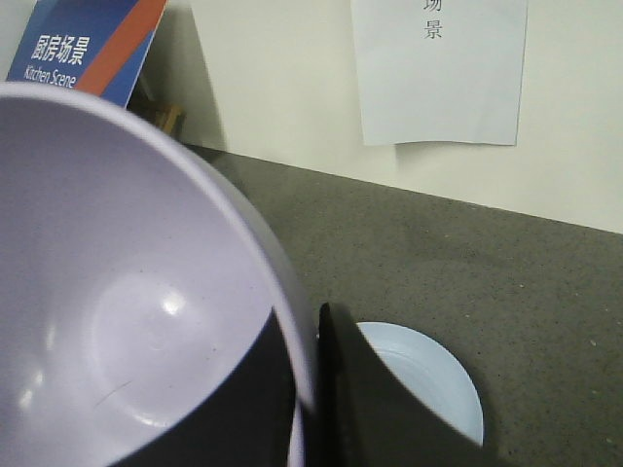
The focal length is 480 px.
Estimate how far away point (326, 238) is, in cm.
75.2
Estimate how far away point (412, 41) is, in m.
0.617
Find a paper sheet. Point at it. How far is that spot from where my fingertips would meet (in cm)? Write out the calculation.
Where the fingertips would meet: at (311, 337), depth ≈ 12.0 cm
Paper sheet: at (440, 62), depth ≈ 62.1 cm
Forward = object depth - fingertip depth = 62.1 - 12.0 = 50.1 cm
Right of the fingertips ≈ 16.7 cm
Down from the fingertips ≈ -23.2 cm
Straight-line distance = √(forward² + right² + down²) = √(50.1² + 16.7² + (-23.2)²) = 57.7 cm
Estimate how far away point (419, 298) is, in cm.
61.4
